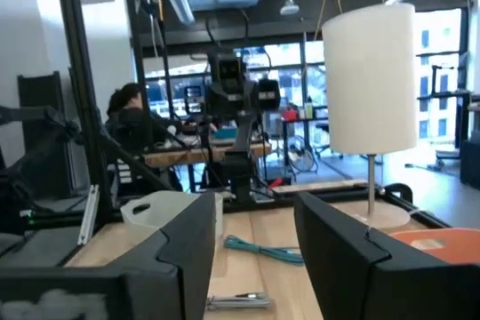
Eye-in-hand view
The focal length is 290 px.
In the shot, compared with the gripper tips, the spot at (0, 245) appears lower.
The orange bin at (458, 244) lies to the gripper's right.
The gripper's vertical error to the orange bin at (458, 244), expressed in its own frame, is 19 cm down.
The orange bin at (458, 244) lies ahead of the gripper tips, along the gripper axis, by 22 cm.
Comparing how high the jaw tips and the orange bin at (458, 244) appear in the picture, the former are higher.
